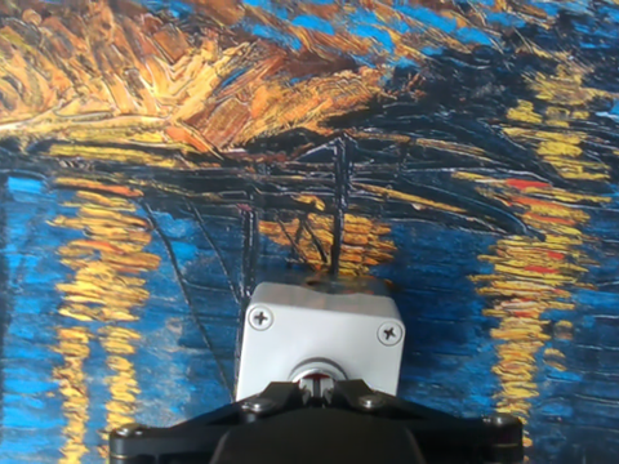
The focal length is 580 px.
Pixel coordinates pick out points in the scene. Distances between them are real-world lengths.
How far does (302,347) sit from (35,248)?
193 millimetres

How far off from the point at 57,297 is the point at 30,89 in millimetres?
121

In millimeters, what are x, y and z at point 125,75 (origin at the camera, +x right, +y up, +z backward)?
(-104, 88, -333)

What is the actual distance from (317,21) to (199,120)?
8.7cm

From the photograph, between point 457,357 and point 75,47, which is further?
point 457,357

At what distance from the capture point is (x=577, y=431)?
1.188 ft

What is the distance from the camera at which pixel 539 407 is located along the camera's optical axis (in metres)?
0.360

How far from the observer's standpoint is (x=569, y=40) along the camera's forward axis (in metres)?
0.325

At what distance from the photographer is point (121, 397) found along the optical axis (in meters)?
0.364

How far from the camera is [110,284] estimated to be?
1.156 feet

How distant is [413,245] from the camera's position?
0.346 m

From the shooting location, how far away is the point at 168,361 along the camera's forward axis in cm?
36.0

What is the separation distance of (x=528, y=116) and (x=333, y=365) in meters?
0.191

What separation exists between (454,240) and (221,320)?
148 mm

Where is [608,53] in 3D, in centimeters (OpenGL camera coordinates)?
(16.9, 10.1, -32.6)

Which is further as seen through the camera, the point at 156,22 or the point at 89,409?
the point at 89,409

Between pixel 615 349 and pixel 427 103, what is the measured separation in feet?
0.622

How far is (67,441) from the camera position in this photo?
368mm

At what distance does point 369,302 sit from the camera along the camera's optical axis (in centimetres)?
26.3

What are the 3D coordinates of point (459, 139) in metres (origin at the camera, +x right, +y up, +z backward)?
(0.087, 0.053, -0.335)
